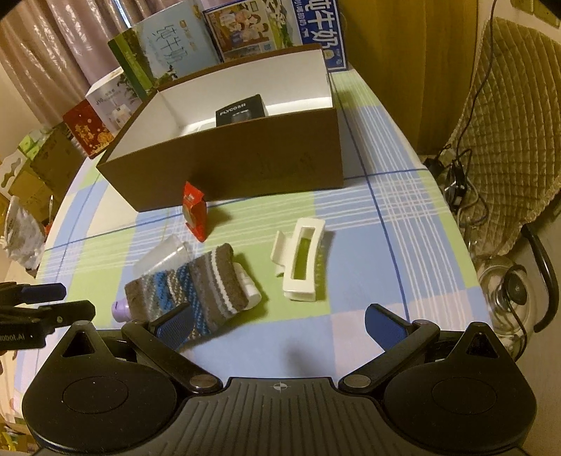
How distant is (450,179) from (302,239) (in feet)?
1.85

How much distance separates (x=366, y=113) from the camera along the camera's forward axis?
40.2 centimetres

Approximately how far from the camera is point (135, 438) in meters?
0.03

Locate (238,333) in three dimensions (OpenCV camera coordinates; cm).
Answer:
(-4.4, 9.4, 25.9)

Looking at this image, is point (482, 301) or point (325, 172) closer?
point (482, 301)

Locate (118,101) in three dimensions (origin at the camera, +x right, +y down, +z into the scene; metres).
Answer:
(-0.397, -0.344, 0.479)

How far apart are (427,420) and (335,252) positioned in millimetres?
247

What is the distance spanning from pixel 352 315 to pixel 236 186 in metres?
0.22

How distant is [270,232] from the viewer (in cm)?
31.9

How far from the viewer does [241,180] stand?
12.88 inches

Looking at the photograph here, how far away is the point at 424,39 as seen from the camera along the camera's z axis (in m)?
0.49

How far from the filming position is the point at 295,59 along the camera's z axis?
1.243 feet

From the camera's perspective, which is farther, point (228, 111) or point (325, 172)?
point (228, 111)

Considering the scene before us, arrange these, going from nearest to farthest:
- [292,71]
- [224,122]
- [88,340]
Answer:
[88,340], [224,122], [292,71]

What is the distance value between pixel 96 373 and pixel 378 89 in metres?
0.84

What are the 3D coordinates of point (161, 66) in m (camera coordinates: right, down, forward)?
(-0.263, -0.387, 0.434)

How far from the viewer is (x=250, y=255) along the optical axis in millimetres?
308

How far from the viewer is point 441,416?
39 mm

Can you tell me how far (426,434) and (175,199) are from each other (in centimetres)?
39.7

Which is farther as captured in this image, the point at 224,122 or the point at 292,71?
the point at 292,71

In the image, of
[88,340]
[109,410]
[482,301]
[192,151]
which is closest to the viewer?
[109,410]

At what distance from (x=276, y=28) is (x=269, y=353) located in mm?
593

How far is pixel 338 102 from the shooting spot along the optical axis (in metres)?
0.44
